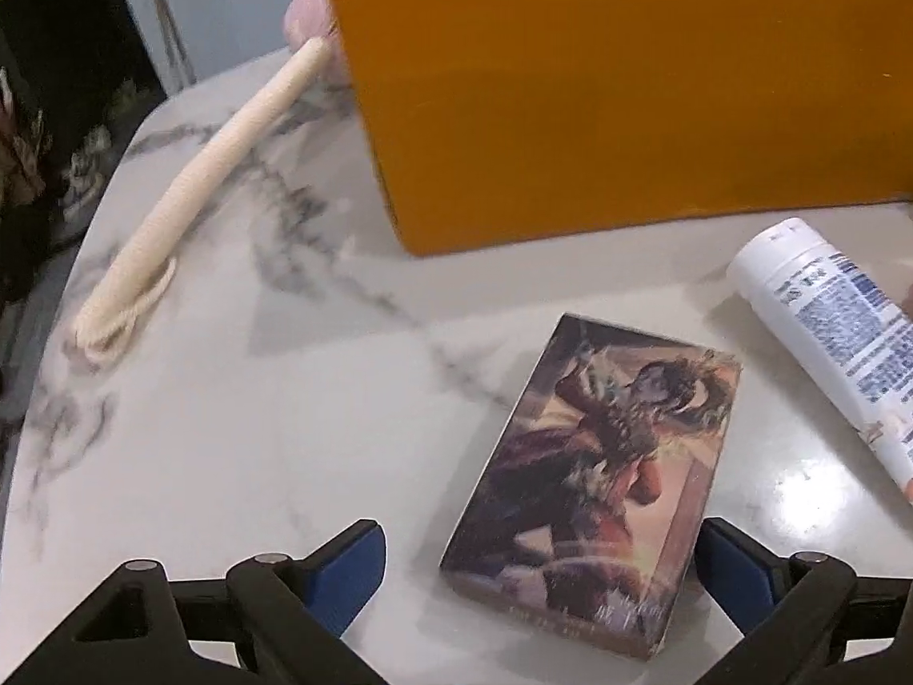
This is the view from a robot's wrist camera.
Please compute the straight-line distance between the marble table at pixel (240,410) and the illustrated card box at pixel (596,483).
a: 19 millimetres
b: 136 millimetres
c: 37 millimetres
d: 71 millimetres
b
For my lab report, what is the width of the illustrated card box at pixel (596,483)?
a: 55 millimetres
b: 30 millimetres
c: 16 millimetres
a
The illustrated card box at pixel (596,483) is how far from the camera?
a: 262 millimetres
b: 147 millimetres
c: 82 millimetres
b
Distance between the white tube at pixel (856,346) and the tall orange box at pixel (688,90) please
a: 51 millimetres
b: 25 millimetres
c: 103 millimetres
c
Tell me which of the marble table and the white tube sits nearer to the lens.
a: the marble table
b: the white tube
b
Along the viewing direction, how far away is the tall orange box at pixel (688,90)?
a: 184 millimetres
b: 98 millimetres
a
